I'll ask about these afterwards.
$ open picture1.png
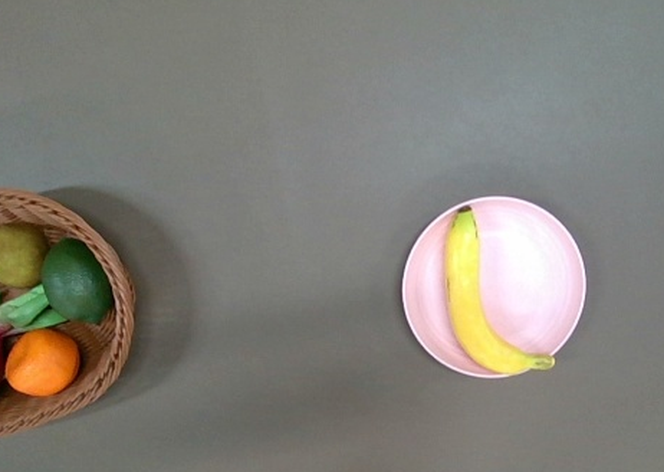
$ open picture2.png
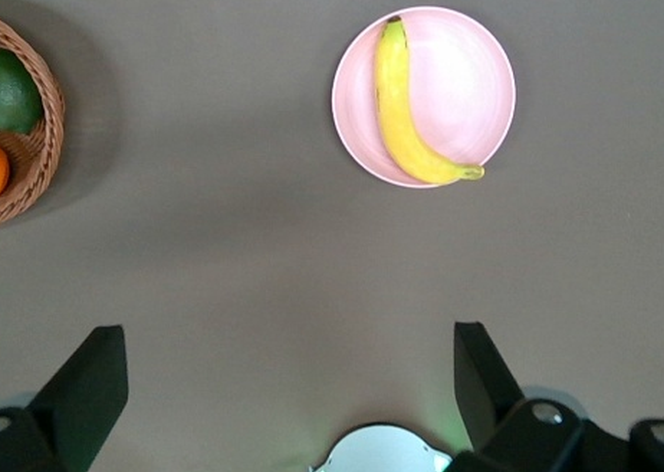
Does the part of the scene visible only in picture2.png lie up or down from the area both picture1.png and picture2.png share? down
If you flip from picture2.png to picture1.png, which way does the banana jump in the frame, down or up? down
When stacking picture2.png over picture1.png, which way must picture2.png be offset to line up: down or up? down
